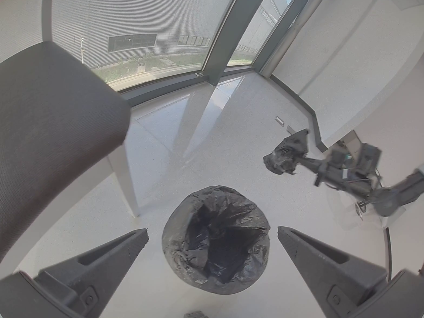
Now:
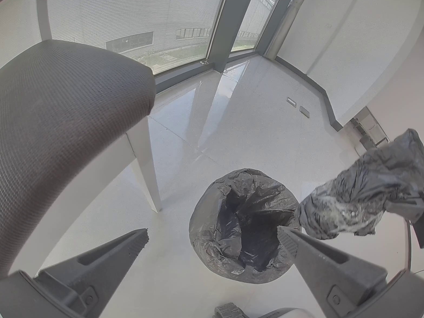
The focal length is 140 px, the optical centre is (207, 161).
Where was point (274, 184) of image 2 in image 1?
[245, 203]
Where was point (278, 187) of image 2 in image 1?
[249, 205]
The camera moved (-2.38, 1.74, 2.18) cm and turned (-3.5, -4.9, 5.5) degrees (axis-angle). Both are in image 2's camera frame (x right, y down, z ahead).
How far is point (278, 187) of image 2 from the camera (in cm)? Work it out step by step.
Match in image 1: (249, 205)
Lens distortion: too large to triangulate
Depth by eye ≈ 31.8 cm
